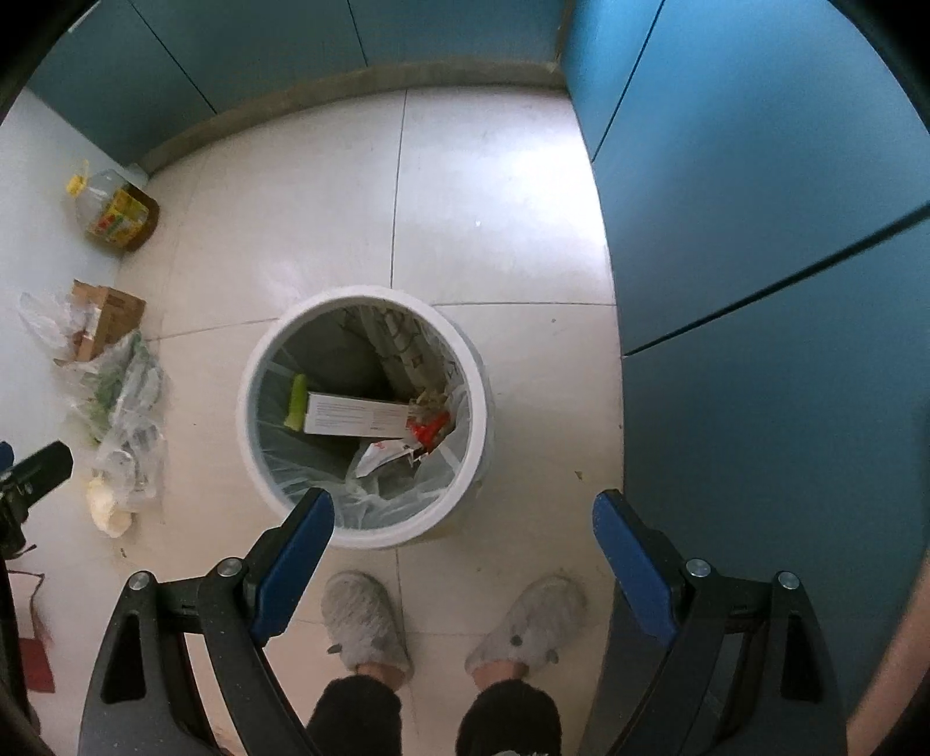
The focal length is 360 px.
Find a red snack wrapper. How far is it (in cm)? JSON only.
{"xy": [429, 430], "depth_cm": 43.2}
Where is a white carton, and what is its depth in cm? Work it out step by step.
Location: (353, 416)
Opposite edges: (359, 437), (364, 399)
Size in pixels = √((364 - 359)² + (437 - 399)²) = 38 px
Physical size ≈ 4.6 cm
Depth = focal length · physical size / size in pixels = 360 · 4.6 / 38 = 43.6 cm
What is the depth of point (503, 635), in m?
0.51
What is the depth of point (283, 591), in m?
0.07
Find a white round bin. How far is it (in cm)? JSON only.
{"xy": [361, 293], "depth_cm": 31.4}
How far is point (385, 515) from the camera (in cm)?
33.3
